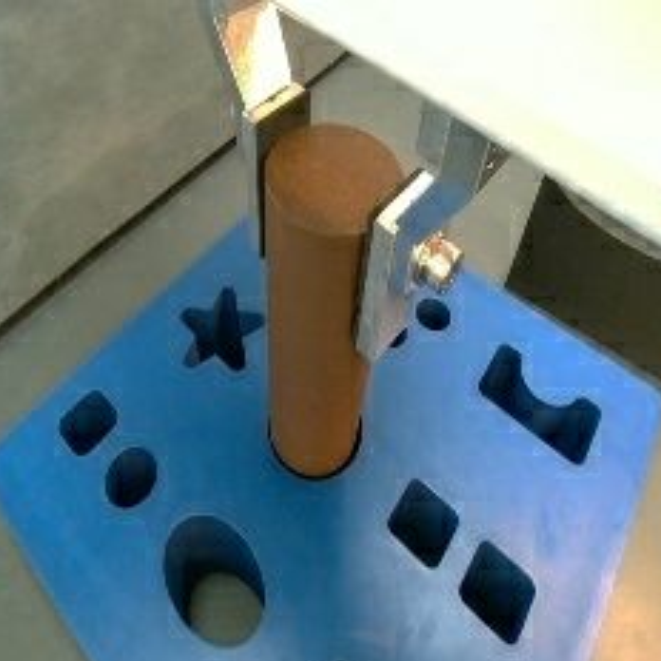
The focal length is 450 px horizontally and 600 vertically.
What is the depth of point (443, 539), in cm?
19.8
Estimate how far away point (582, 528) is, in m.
0.181
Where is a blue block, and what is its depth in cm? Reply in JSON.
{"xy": [460, 571], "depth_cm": 17.3}
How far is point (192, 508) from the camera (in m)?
0.187
